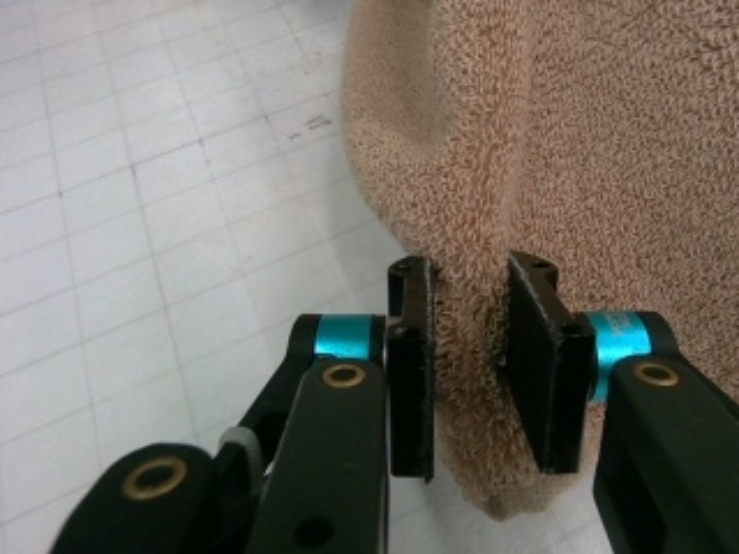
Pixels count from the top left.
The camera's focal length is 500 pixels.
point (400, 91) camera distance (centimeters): 15
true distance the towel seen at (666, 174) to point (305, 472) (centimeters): 11
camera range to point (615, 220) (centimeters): 12
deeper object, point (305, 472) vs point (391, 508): point (391, 508)
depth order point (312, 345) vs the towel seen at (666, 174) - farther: towel seen at (666, 174)
